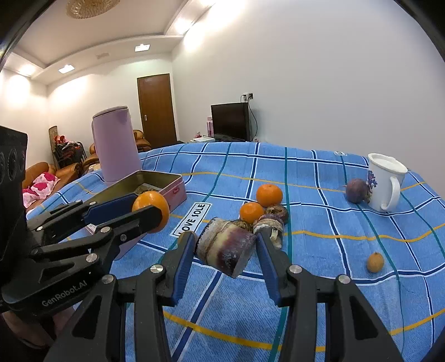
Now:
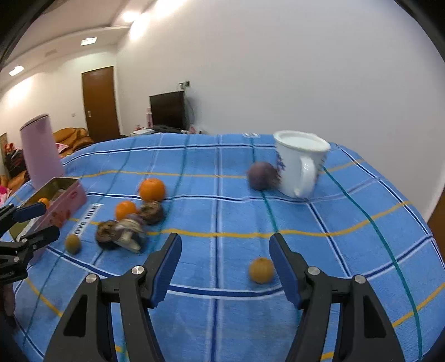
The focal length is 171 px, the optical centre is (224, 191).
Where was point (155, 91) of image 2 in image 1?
[215, 100]
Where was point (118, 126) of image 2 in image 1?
[175, 132]
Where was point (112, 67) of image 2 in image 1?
[168, 74]
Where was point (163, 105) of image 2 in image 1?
[226, 115]
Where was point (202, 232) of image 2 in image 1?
[326, 234]
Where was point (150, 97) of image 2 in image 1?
[212, 107]
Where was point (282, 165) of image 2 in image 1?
[374, 183]
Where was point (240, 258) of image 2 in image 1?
[358, 255]
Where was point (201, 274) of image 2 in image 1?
[335, 266]
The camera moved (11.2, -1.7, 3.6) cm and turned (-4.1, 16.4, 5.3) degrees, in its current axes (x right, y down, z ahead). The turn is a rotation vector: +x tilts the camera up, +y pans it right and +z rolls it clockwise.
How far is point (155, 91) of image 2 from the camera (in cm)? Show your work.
In image 1: (215, 100)
Lens distortion: too large to triangulate
Estimated depth: about 201.7 cm
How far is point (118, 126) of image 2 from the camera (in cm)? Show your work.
In image 1: (175, 132)
Lens distortion: too large to triangulate
Estimated depth: about 355.6 cm
